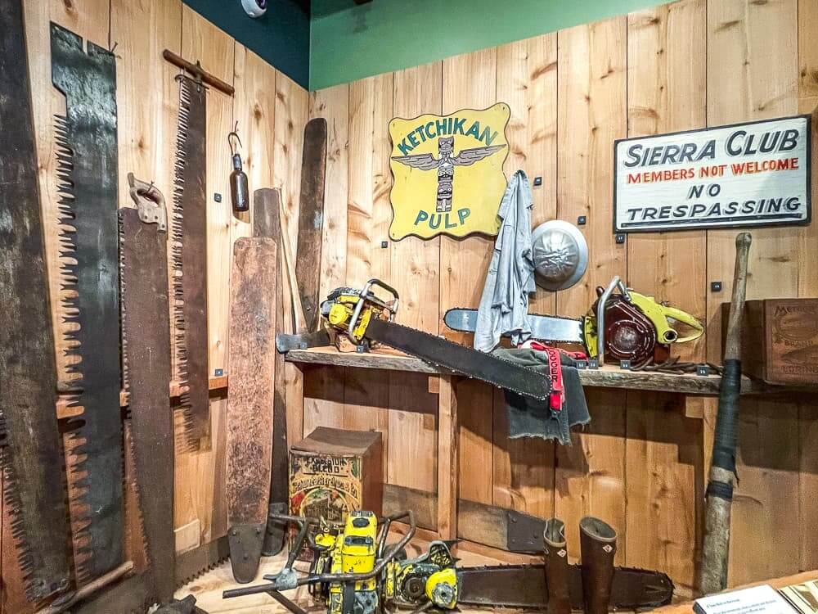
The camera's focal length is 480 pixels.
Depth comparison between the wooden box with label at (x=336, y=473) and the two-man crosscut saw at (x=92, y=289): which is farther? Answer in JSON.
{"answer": "wooden box with label"}

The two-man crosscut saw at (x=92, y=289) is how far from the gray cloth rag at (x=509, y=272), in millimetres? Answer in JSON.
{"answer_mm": 1439}

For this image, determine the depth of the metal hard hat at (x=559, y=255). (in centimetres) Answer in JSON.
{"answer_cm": 186.8}

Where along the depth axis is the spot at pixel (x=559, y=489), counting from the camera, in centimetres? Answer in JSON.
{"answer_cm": 195.8}

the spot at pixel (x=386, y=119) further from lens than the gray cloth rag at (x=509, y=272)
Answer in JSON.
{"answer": true}

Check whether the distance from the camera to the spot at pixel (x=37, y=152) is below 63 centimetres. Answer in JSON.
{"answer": false}

